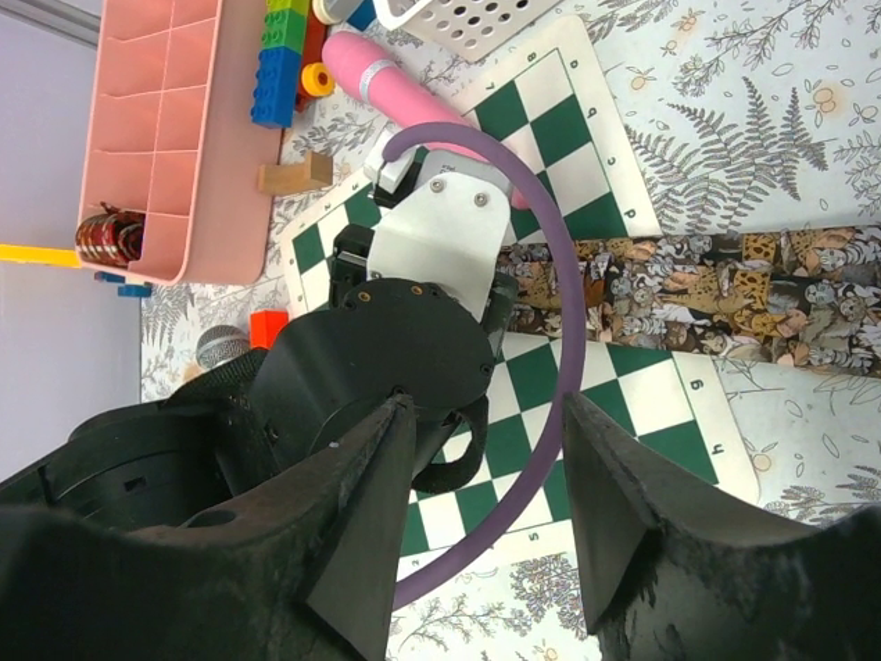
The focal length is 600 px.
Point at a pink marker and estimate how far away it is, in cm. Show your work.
Position in the image: (368, 74)
Endpoints: (376, 107), (405, 73)
Size in the image = sqrt((405 - 376)^2 + (107 - 73)^2) = 45 px
True size ≈ 3.3 cm
Distance = focal length * true size / size in the image = 600 * 3.3 / 45 = 44.0 cm
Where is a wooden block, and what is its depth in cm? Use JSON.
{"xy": [286, 181], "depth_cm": 54.8}
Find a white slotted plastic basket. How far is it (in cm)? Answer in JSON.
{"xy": [469, 22], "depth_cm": 39.4}
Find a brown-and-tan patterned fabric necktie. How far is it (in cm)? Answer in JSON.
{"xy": [833, 300], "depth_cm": 29.5}
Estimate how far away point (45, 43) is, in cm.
74.0
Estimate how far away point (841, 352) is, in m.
0.293
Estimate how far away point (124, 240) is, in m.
0.592
